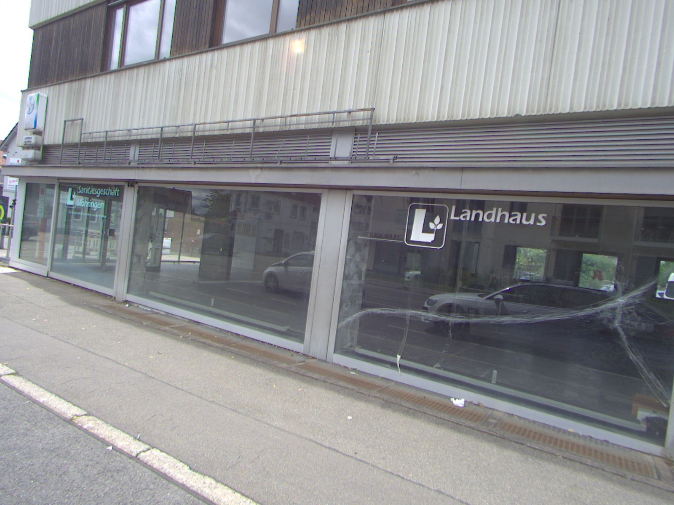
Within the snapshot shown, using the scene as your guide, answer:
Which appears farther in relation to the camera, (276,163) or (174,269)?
(174,269)

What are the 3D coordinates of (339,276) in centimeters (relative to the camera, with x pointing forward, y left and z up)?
(557, -3, -31)

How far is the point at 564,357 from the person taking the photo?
7.60 meters

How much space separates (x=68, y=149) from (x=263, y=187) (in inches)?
246

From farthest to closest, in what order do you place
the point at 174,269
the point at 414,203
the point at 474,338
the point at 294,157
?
the point at 174,269
the point at 474,338
the point at 294,157
the point at 414,203

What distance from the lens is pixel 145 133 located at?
7925mm

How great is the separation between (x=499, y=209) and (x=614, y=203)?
1031 millimetres

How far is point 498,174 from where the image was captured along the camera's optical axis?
4273 mm

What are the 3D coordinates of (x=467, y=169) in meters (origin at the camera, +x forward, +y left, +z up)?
(4.45, -1.38, 0.84)

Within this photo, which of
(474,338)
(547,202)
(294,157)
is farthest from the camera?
(474,338)

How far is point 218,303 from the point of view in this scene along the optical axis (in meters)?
8.66

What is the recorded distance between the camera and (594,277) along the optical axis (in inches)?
523

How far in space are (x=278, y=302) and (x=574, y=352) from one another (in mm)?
6391

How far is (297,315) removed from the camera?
8.35 m

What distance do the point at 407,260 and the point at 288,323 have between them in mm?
11023

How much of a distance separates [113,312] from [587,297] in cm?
1333

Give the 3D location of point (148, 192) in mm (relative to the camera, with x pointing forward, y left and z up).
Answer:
(8410, 3808, 1159)

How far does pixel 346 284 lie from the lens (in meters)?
5.65

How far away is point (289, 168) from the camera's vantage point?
18.7ft

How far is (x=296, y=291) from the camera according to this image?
494 inches

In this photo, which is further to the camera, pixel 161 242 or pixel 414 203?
pixel 161 242

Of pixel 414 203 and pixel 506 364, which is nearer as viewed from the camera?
pixel 414 203

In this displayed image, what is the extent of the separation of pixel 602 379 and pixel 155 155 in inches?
330
